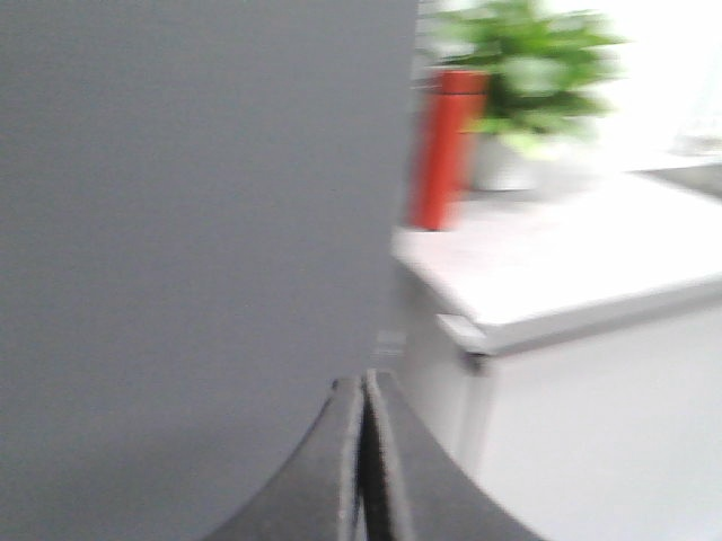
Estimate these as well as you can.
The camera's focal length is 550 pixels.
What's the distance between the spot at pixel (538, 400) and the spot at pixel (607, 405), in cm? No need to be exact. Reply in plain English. It's about 14 cm.
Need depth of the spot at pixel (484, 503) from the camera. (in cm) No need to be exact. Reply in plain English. 7 cm.
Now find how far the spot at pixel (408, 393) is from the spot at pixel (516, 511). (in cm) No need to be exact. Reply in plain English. Roughly 23 cm.
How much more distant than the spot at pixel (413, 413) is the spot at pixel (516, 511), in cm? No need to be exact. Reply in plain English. By about 74 cm.
